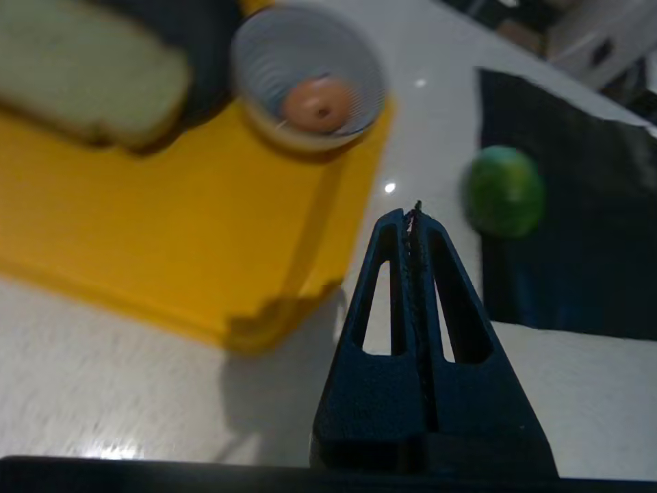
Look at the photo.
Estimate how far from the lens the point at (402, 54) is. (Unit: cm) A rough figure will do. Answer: 44 centimetres
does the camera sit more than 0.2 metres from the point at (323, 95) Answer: yes
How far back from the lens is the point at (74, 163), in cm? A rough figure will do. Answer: 31 centimetres
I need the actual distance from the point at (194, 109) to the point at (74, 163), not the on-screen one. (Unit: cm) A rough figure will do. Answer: 9 centimetres
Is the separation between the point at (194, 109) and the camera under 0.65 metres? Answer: yes
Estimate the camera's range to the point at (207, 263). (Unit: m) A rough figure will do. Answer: 0.32 metres
